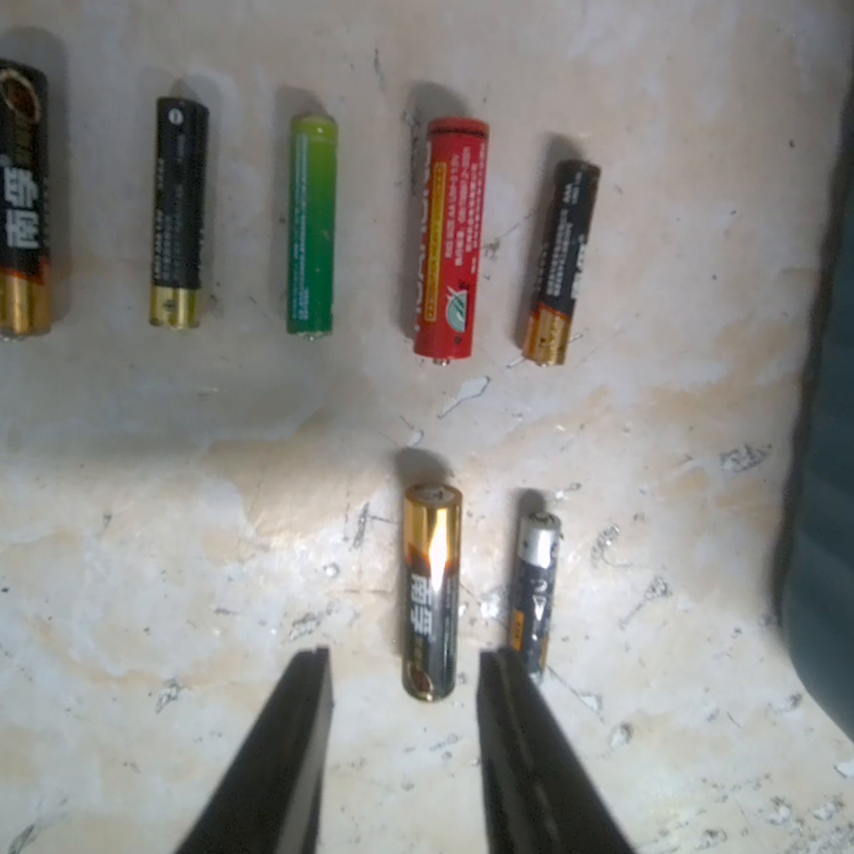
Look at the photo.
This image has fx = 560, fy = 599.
For the fingers to point straight at the black-and-gold battery at pixel (179, 115), how much horizontal and vertical travel is needed in cm?
=> left: 4.7; up: 7.8
What is the separation between the fingertips and the small black-and-copper battery at pixel (431, 500) in cm? Digits only.
=> 4.2
How far does the TCP still need to travel forward to reach the level of the black-and-gold battery at pixel (179, 115) in cm? Digits only.
=> 5.6
